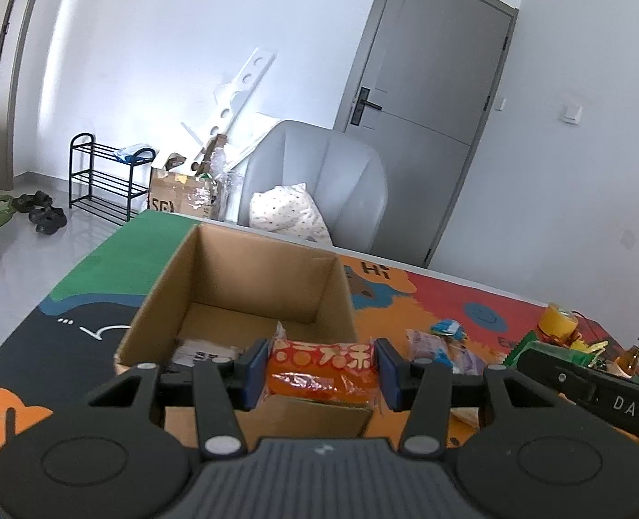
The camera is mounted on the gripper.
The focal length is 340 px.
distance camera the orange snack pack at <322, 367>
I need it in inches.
5.1 inches
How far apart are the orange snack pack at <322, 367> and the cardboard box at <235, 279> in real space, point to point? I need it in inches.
9.6 inches
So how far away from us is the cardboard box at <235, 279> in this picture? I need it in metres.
0.356 metres
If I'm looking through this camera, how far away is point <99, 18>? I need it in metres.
1.474 metres
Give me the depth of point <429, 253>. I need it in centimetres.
221.3 centimetres
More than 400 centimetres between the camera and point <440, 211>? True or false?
false
